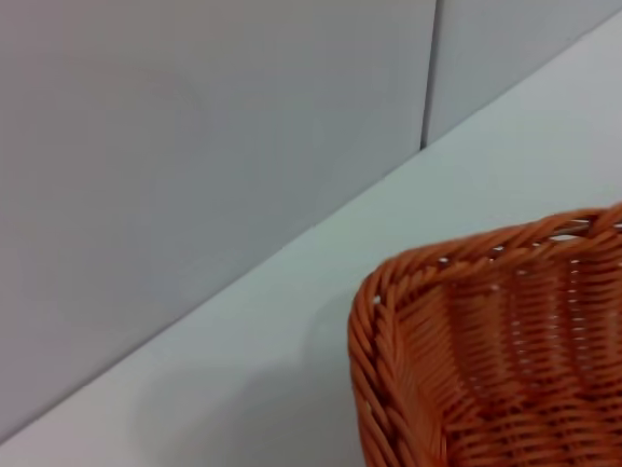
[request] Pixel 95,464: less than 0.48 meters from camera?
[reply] Yes
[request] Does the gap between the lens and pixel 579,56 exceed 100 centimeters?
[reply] No
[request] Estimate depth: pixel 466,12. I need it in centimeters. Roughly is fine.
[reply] 33 centimeters
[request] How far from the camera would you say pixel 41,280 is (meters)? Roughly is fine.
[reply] 0.26 meters
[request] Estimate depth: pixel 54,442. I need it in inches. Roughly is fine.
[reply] 12 inches
